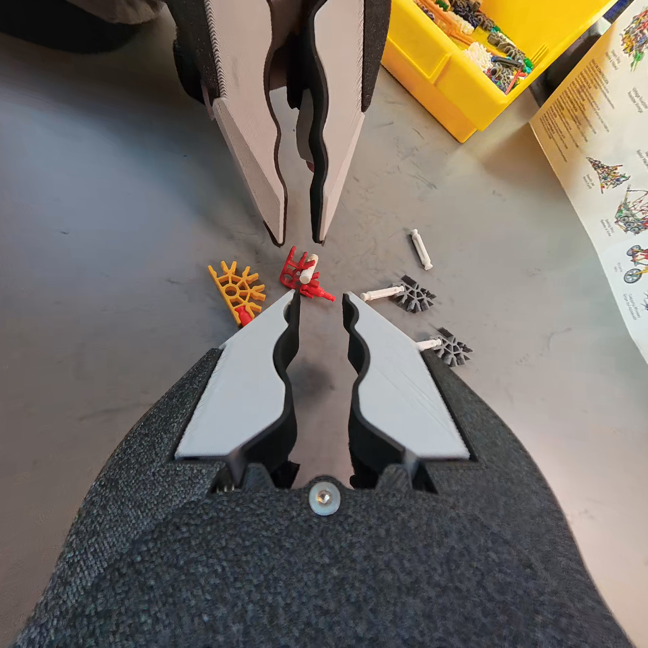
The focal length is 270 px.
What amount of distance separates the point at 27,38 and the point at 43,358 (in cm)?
19.7

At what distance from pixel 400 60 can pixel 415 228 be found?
0.173m

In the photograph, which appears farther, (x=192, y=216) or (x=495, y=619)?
(x=192, y=216)

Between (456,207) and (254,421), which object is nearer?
(254,421)

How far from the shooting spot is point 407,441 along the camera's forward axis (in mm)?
66

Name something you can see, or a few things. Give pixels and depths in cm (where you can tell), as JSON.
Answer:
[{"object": "yellow parts bin", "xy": [456, 80], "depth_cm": 23.3}, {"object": "red peg", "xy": [244, 315]}, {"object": "instruction sheet", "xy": [603, 140], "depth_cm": 27.6}]

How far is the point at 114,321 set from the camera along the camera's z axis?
0.136 metres

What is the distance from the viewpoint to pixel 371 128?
243mm

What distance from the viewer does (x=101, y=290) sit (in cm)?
13.8

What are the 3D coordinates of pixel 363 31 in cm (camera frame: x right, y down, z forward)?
(1.8, -13.1, 12.2)

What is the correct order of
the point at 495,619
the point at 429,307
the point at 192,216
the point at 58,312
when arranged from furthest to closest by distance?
1. the point at 429,307
2. the point at 192,216
3. the point at 58,312
4. the point at 495,619

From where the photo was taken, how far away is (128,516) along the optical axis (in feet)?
0.172

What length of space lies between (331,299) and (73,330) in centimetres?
13.2

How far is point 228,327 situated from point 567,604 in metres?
0.149

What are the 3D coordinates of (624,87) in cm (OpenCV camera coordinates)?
(28.2, -22.1, 25.5)

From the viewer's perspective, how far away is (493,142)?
30.1cm

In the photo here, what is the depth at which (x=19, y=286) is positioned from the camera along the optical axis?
12.8cm

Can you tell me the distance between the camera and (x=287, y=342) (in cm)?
10.4
